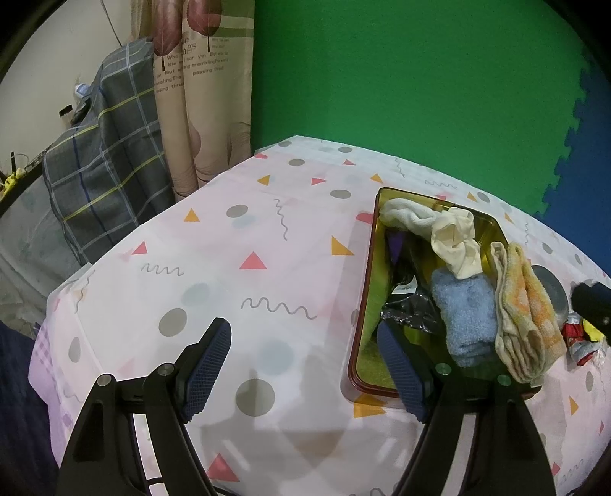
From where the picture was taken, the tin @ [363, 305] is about 16 centimetres away.
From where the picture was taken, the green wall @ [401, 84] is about 35 centimetres away.
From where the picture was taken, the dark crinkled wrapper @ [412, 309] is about 16 centimetres away.
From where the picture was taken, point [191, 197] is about 35 centimetres away.
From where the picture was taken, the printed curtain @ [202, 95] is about 33 centimetres away.
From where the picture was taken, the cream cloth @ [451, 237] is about 18 centimetres away.
